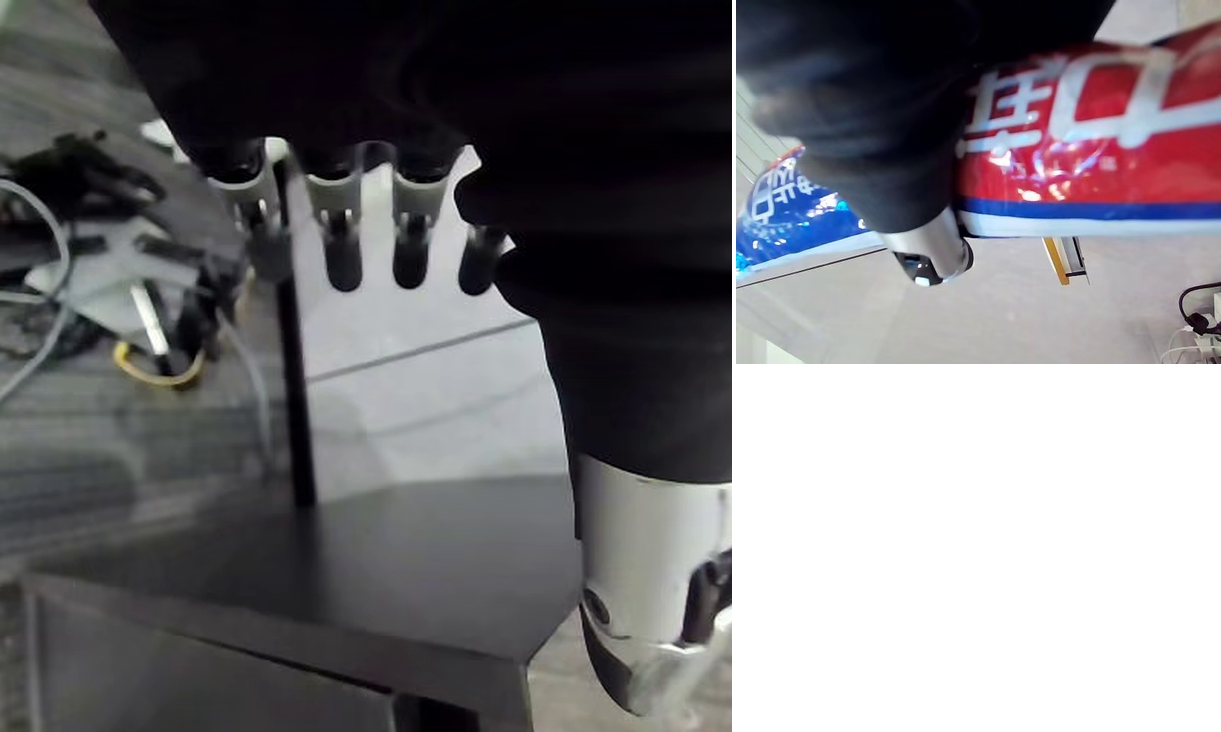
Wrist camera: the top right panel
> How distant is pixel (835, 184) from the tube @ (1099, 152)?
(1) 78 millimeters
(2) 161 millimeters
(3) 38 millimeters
1
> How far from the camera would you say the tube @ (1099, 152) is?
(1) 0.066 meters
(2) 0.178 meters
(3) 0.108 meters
1
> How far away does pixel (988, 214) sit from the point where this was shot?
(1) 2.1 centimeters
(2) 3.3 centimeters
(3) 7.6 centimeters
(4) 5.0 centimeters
3
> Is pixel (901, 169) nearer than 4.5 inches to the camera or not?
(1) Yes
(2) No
1
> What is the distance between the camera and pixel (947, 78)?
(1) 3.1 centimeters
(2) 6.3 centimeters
2
